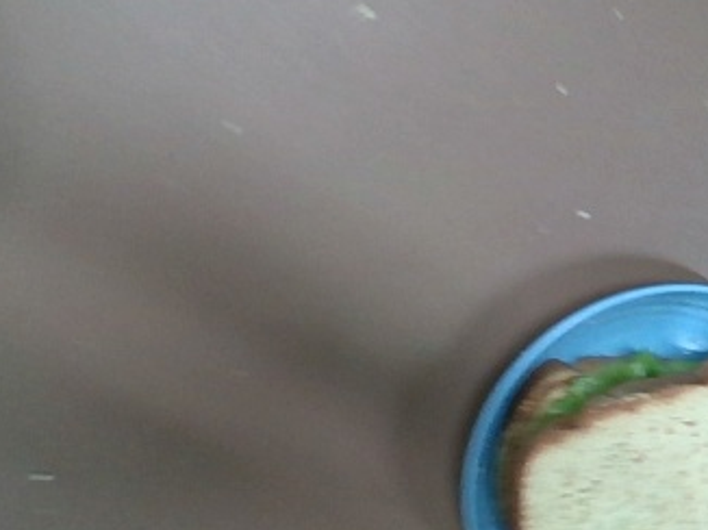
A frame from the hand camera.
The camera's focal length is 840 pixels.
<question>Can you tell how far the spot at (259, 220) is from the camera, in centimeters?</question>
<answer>Looks like 38.4 centimeters.</answer>
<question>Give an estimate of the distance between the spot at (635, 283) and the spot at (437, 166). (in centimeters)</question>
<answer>It comes to 11.9 centimeters.</answer>
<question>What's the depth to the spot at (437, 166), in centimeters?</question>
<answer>38.8 centimeters, roughly.</answer>
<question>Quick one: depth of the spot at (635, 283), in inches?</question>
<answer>I'd say 16.4 inches.</answer>
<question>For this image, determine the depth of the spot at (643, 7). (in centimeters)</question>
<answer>Roughly 38.1 centimeters.</answer>
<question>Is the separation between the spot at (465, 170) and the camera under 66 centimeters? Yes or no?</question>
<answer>Yes.</answer>
